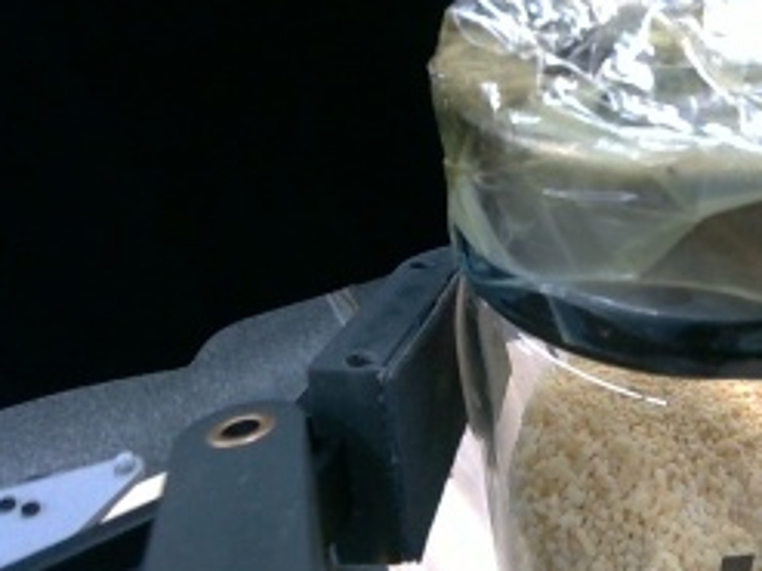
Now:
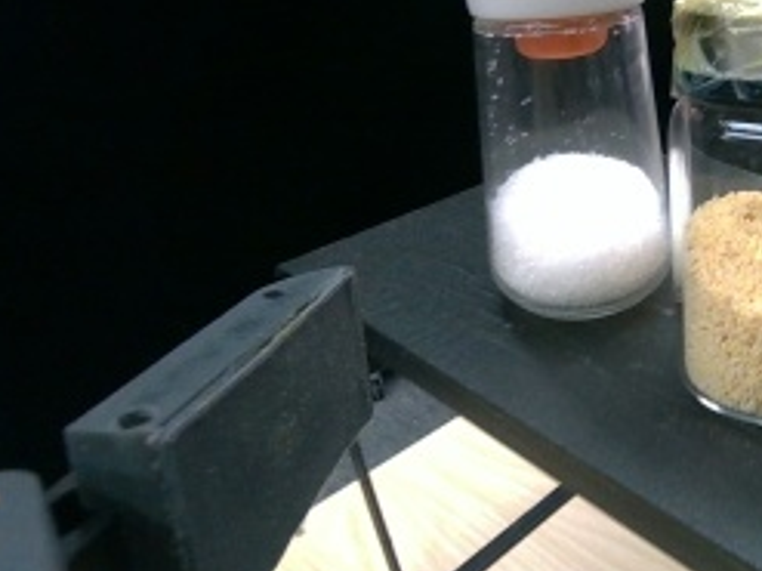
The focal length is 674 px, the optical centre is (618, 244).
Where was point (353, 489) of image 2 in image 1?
hidden
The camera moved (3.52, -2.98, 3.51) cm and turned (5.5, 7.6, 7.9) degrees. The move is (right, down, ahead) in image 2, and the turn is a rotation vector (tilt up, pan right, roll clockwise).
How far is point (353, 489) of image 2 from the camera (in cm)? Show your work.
Same point in image 1: hidden, so can't triangulate
Estimated depth ≈ 46.3 cm
